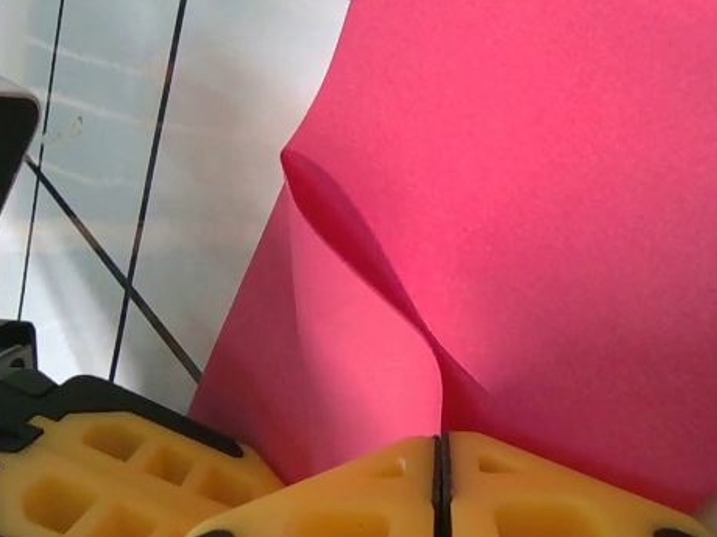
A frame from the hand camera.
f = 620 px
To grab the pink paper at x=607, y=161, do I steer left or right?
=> Right.
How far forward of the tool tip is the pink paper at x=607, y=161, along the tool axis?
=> The pink paper at x=607, y=161 is 0.4 in ahead.
